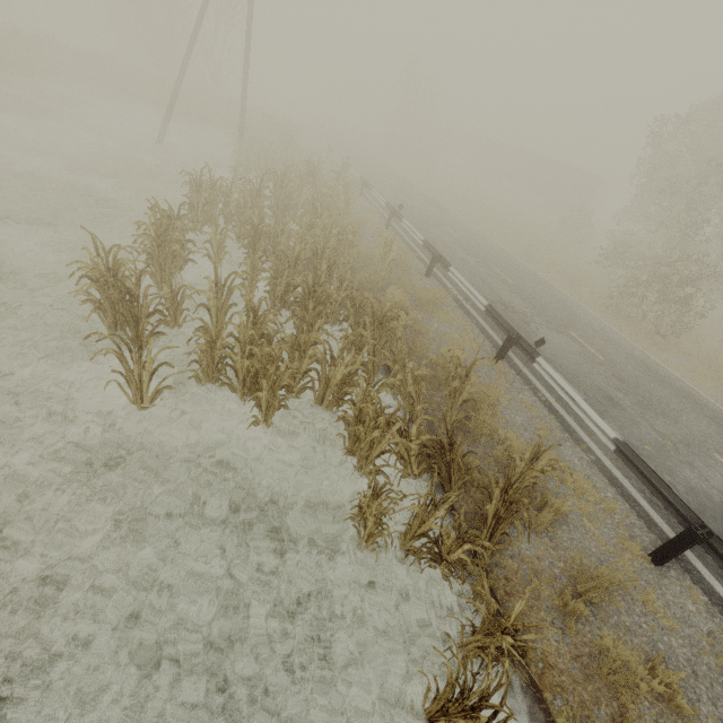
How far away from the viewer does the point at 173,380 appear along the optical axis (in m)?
6.50

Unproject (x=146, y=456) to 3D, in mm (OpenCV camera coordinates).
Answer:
(-3111, 1380, 5227)

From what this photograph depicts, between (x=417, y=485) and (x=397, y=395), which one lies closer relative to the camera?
(x=417, y=485)

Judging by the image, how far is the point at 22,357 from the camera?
593cm

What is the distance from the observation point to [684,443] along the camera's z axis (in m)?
8.48

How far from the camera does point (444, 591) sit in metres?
4.89

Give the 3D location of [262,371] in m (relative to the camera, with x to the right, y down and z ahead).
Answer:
(-1.55, 0.15, 5.67)

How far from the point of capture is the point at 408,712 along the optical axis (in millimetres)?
3855

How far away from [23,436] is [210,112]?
98.6 feet

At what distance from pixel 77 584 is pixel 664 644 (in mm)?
7157

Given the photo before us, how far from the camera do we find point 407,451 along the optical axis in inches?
219

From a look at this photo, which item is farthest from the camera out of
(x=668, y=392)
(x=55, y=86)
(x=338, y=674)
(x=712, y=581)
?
(x=55, y=86)

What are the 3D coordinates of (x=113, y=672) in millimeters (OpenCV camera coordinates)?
(-2371, 2976, 3457)

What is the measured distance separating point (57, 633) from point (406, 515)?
426 centimetres

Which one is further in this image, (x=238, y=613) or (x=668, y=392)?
(x=668, y=392)

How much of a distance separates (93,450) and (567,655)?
262 inches

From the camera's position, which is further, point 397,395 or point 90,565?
point 397,395

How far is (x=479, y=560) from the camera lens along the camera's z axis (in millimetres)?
4723

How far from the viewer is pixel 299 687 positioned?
3.76 meters

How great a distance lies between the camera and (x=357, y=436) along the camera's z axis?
18.3 feet

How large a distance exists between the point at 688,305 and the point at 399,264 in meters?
12.6

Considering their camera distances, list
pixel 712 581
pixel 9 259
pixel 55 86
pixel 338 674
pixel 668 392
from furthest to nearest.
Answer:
pixel 55 86 → pixel 668 392 → pixel 9 259 → pixel 712 581 → pixel 338 674
